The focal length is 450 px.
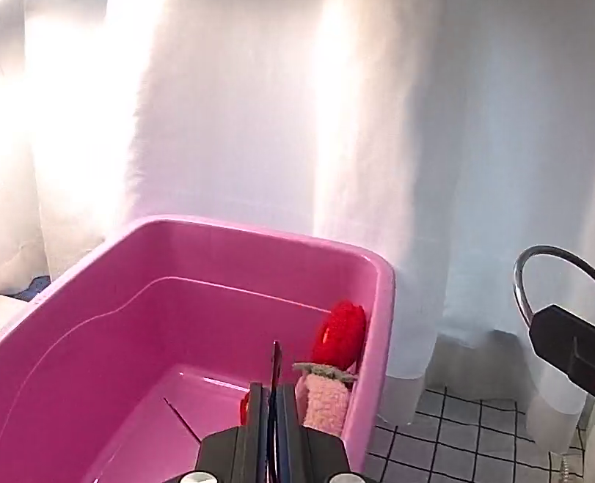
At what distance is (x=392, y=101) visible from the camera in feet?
1.023

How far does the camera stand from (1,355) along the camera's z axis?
0.837 ft

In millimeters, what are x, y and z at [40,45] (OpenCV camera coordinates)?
(-281, -228, 412)

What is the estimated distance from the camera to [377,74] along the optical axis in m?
0.312

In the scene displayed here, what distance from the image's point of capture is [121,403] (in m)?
0.405

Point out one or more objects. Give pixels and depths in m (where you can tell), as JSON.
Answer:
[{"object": "counter", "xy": [462, 437], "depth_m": 0.435}, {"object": "thin silver bracelet", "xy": [275, 371]}]

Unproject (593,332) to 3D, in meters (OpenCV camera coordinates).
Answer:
(0.097, 0.027, 0.121)

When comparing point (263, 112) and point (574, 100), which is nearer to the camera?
point (574, 100)

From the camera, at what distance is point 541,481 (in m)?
0.380

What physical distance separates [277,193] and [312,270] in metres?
0.099

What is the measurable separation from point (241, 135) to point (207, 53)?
0.302 ft

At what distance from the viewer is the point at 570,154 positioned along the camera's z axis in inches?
13.84

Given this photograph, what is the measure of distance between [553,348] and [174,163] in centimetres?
36.7

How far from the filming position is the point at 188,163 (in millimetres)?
427

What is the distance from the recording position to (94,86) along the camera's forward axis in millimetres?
468

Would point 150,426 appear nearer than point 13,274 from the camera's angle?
Yes

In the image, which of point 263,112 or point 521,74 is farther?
point 263,112

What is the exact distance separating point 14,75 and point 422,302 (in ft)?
1.854
